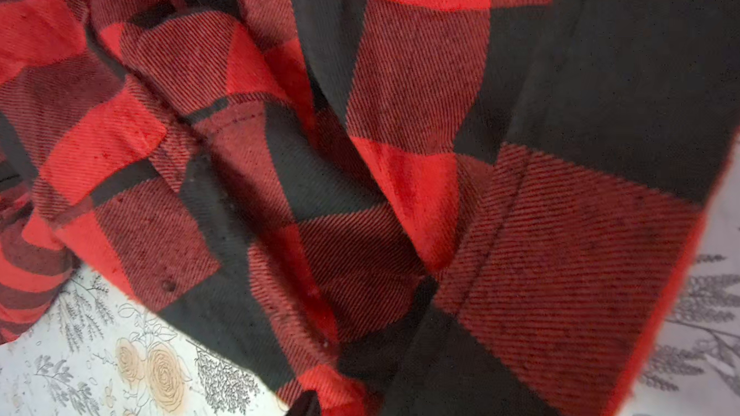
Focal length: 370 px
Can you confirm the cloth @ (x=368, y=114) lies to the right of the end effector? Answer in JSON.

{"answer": false}

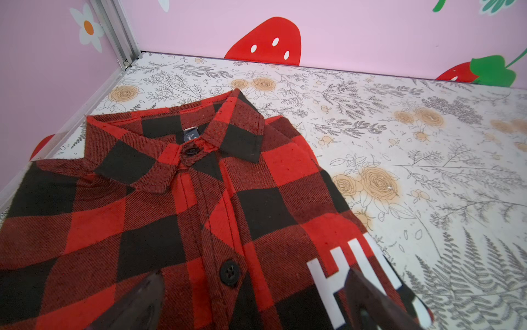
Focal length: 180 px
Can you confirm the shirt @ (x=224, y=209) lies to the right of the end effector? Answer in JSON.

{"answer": false}

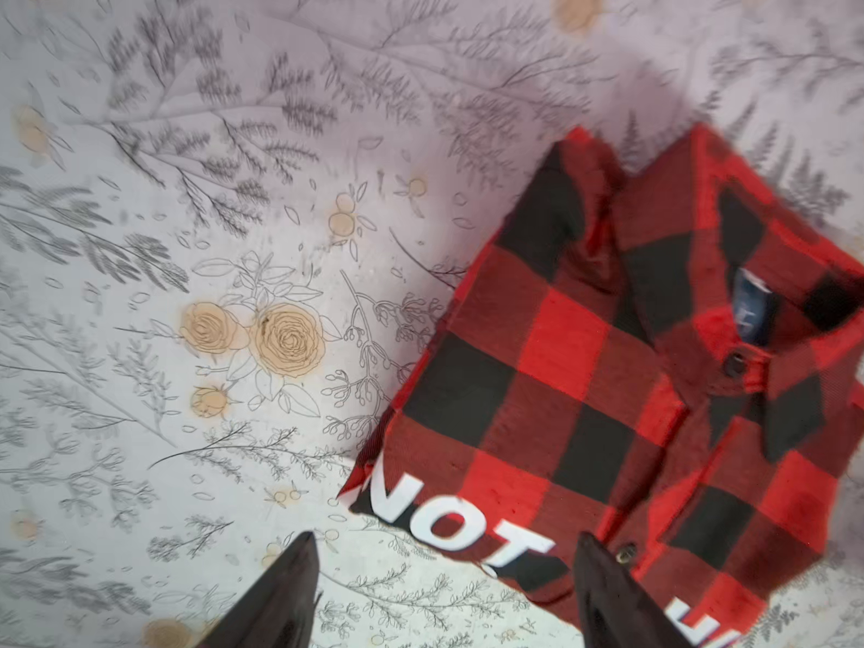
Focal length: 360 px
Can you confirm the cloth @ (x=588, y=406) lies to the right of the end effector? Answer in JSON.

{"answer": true}

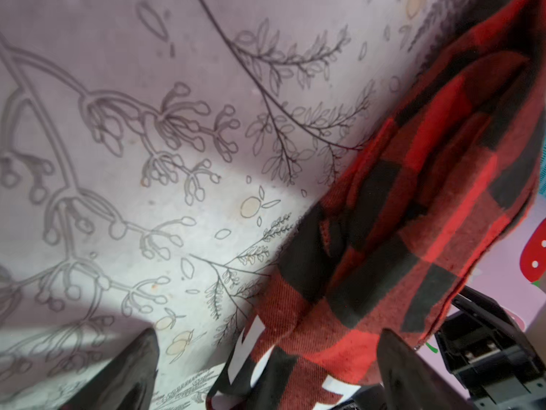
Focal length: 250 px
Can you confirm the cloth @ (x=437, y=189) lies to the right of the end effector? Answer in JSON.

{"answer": true}

